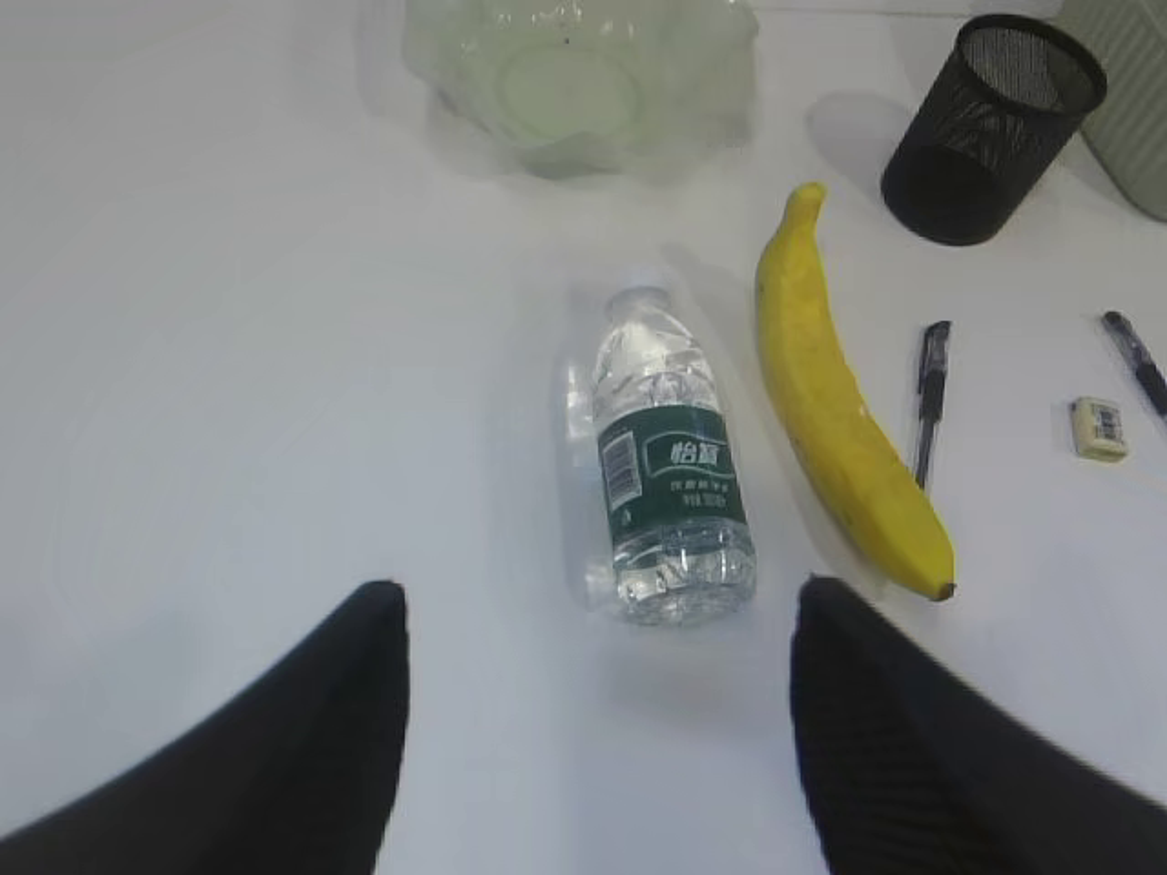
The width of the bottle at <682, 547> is 5.6 cm.
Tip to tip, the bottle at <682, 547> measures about 16.0 cm.
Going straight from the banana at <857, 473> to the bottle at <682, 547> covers 10.3 cm.
